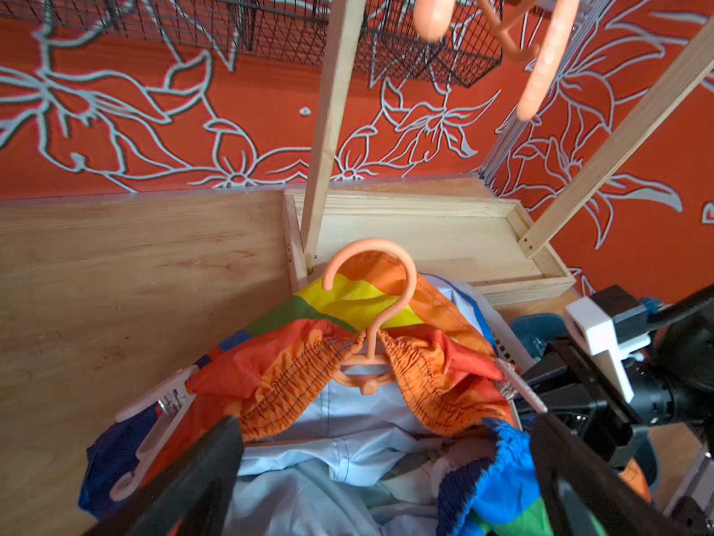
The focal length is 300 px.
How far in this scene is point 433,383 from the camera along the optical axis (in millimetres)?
225

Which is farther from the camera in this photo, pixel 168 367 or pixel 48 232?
pixel 48 232

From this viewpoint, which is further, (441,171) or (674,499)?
(441,171)

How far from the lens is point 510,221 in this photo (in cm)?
71.6

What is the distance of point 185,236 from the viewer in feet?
1.598

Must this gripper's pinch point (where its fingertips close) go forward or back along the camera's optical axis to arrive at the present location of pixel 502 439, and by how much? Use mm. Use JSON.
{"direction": "forward", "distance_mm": 89}

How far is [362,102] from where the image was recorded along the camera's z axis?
0.565 metres

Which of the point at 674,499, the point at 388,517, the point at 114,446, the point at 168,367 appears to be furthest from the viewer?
the point at 674,499

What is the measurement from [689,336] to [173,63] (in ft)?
2.040

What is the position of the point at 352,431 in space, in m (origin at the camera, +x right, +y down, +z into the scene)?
(-0.002, 0.123, 0.247)

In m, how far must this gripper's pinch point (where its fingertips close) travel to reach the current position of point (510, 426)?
0.146

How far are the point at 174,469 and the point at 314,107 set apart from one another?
55.8cm

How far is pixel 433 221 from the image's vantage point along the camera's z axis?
64.7 cm

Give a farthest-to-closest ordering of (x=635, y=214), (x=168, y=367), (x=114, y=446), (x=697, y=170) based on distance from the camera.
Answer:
(x=635, y=214), (x=697, y=170), (x=168, y=367), (x=114, y=446)

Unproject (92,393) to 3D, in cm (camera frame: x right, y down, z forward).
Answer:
(-27.9, 12.4, 35.2)

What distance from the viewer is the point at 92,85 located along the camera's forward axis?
40.9cm

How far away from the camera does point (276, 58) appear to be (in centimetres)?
45.7

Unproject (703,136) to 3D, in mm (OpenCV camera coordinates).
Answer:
(622, -221, 473)

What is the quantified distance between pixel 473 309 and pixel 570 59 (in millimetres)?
652

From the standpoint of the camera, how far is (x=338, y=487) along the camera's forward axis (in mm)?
233

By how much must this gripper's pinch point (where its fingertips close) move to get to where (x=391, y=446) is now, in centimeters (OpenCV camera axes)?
(2.0, 8.9, 15.2)

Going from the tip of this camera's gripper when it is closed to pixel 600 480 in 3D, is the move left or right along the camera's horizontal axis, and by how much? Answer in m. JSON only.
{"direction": "right", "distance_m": 0.046}

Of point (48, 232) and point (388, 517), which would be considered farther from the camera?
point (48, 232)

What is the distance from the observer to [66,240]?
440mm

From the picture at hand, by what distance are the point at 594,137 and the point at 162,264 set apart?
86.1 cm

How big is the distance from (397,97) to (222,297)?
469 mm

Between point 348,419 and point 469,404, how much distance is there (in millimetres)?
97
